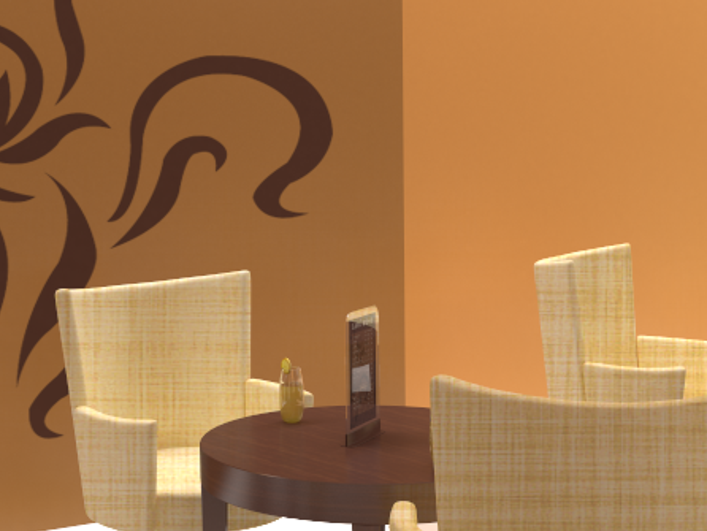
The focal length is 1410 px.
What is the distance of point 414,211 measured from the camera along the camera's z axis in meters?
5.55

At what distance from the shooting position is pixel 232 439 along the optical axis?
3.63 meters

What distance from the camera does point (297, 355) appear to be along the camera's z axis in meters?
5.31

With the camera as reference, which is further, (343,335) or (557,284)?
(343,335)

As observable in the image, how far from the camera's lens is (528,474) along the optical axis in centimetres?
261

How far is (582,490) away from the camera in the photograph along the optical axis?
8.53 feet

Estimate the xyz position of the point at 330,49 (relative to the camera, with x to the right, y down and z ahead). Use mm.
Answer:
(-87, -812, 5277)

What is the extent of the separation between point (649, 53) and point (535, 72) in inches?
25.1

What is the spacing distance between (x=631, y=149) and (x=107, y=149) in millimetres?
2450

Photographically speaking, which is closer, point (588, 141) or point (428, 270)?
point (428, 270)

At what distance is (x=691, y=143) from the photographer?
250 inches

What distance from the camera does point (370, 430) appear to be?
3690 millimetres

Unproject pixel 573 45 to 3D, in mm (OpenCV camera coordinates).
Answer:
(909, -920, 5935)

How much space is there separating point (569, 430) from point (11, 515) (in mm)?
2703

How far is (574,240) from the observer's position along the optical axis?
602cm

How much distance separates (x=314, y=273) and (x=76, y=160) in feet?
3.47

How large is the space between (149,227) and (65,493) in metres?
0.97

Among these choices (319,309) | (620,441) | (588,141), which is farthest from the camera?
(588,141)

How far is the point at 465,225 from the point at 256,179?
0.99 m

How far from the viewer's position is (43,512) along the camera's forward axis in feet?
15.7

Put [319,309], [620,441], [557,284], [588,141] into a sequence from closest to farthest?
[620,441] < [557,284] < [319,309] < [588,141]

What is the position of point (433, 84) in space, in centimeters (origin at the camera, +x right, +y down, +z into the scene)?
(31, -71, 555)
